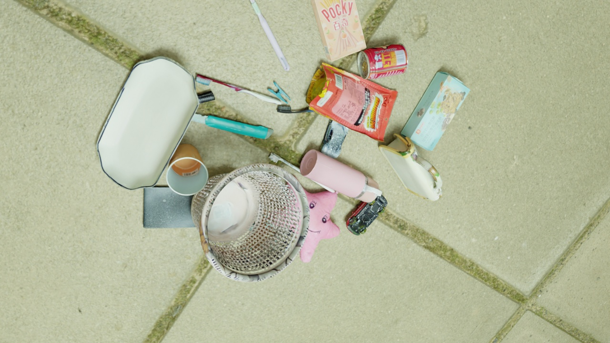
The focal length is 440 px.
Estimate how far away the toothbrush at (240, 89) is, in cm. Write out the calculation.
Opposite edges: (195, 77), (282, 104)
Physical size across the line of sight ~ 18.9 cm
Size in pixels = sqrt((282 - 195)**2 + (104 - 77)**2) = 91 px
Distance = focal length * physical size / size in pixels = 440 * 18.9 / 91 = 91.4 cm
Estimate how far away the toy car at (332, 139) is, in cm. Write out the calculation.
Opposite edges: (339, 123), (328, 155)
Physical size across the line of sight ~ 7.8 cm
Size in pixels = sqrt((339 - 328)**2 + (155 - 123)**2) = 34 px
Distance = focal length * physical size / size in pixels = 440 * 7.8 / 34 = 100.9 cm
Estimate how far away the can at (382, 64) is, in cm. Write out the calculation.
Opposite edges: (357, 65), (407, 57)
Physical size across the line of sight ~ 11.0 cm
Size in pixels = sqrt((407 - 357)**2 + (65 - 57)**2) = 51 px
Distance = focal length * physical size / size in pixels = 440 * 11.0 / 51 = 94.9 cm
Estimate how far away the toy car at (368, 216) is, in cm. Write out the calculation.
Opposite edges: (382, 195), (350, 231)
Physical size across the line of sight ~ 12.2 cm
Size in pixels = sqrt((382 - 350)**2 + (231 - 195)**2) = 48 px
Distance = focal length * physical size / size in pixels = 440 * 12.2 / 48 = 111.8 cm
